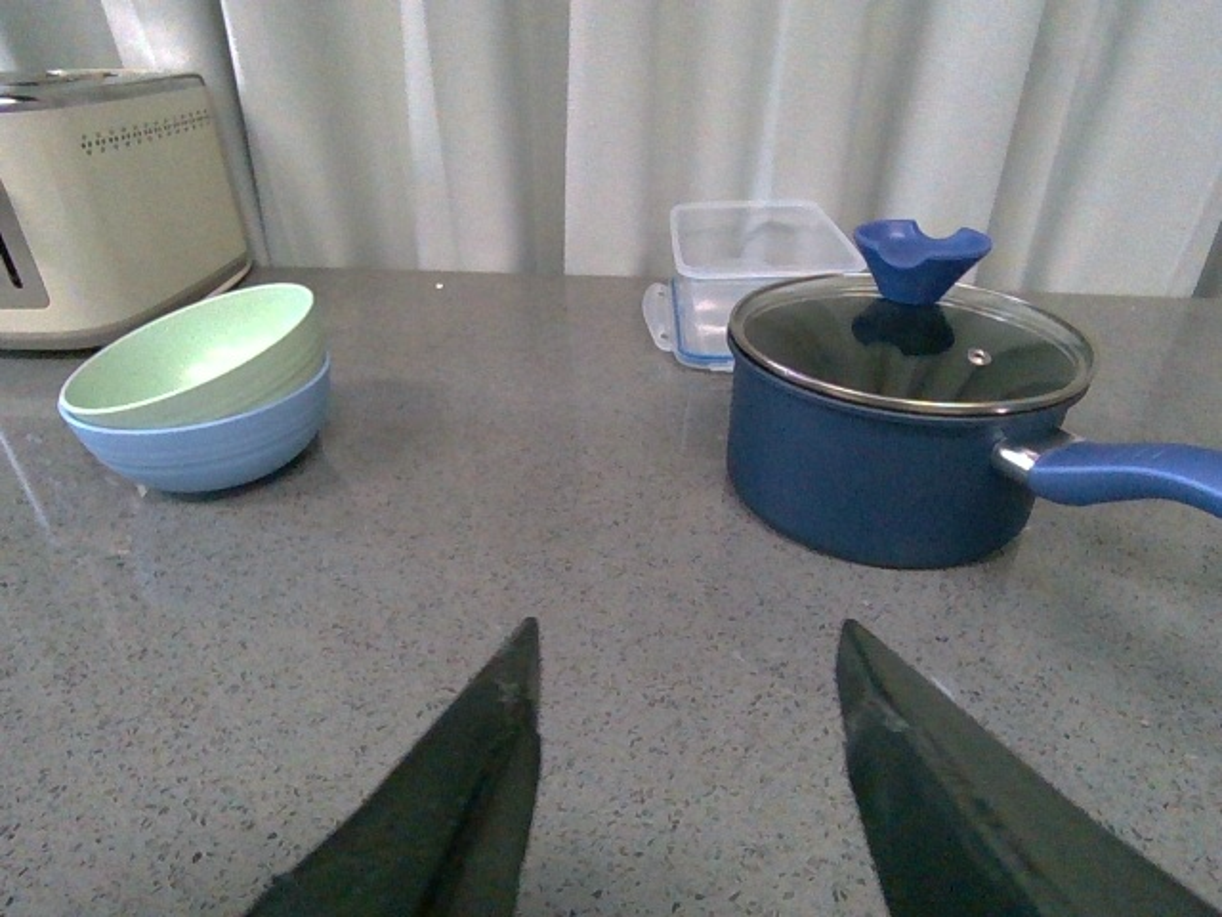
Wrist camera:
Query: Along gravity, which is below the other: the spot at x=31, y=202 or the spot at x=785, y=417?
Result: The spot at x=785, y=417
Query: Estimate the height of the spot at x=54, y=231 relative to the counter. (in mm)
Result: Approx. 94 mm
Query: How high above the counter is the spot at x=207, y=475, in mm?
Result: Approx. 24 mm
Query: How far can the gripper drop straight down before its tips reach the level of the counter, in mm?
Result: Approx. 151 mm
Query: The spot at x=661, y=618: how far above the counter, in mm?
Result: Approx. 0 mm
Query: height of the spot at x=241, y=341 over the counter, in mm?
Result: Approx. 49 mm
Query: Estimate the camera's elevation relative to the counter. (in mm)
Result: Approx. 222 mm
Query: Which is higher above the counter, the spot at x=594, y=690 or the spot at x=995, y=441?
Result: The spot at x=995, y=441
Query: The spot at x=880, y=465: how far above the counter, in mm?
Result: Approx. 57 mm
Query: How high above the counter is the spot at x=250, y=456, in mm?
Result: Approx. 30 mm
